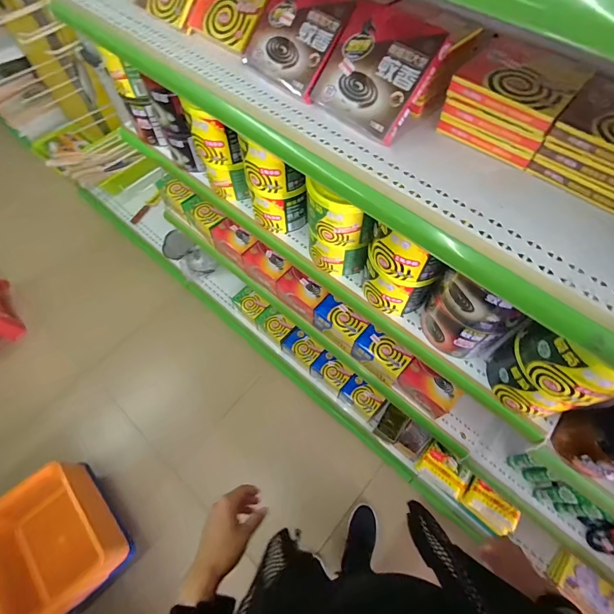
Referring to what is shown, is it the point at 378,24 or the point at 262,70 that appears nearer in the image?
the point at 378,24

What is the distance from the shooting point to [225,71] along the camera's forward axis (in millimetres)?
589

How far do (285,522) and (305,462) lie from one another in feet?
0.820

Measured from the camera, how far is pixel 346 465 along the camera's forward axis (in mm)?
1610

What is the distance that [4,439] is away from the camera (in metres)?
1.696

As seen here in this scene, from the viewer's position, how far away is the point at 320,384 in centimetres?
144.3

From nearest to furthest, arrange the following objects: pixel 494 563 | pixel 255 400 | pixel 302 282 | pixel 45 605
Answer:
pixel 494 563, pixel 302 282, pixel 45 605, pixel 255 400

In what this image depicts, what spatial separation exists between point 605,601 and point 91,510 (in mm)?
1726

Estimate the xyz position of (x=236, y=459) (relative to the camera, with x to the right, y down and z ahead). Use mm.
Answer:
(-324, 694, 1605)

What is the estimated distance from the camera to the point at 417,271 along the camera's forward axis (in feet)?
1.860

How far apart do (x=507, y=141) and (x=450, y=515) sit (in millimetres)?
1273

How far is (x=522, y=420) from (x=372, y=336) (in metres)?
0.397

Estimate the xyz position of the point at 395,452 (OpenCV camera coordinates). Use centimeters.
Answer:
(33.4, 55.1, 133.1)

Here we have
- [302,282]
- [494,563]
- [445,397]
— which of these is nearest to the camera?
[494,563]

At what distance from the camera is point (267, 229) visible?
79.3 cm

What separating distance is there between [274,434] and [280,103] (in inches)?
57.91

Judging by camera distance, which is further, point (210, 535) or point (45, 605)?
point (45, 605)

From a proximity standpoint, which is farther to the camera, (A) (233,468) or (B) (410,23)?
(A) (233,468)

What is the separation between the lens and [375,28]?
47.4 centimetres

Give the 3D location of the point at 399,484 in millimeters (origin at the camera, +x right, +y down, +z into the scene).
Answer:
(397, 764, 1513)

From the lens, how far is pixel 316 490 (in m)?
1.587

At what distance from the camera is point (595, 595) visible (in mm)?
1150

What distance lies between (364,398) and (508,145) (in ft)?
3.342
